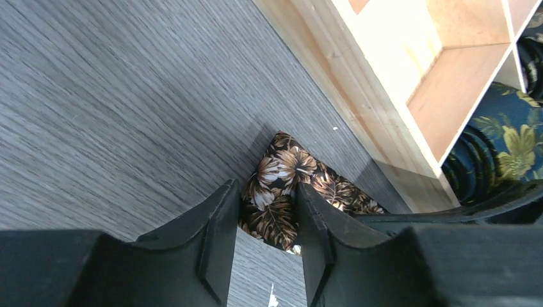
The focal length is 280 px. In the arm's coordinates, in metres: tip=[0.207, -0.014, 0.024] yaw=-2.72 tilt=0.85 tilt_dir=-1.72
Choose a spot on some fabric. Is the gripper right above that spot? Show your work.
Fabric: at (287, 167)
Where the gripper would land: (266, 188)
Gap right in the picture ≈ 0.008 m
Gap up in the picture ≈ 0.012 m
Picture right, in the arm's axes = (cos(yaw), sin(yaw)) = (cos(-2.72), sin(-2.72)) = (-0.912, -0.409)
Picture up, in the arm's axes = (-sin(yaw), cos(yaw)) = (0.409, -0.912)
Move = gap right × picture right + gap up × picture up = 0.008 × (-0.912, -0.409) + 0.012 × (0.409, -0.912) = (-0.002, -0.014) m
Goal = tip + move = (0.207, -0.014) + (-0.002, -0.014) = (0.205, -0.028) m
Distance to move = √((-0.002)² + (-0.014)²) = 0.014 m
Lined up (within 0.02 m)? 0.014 < 0.02, so yes
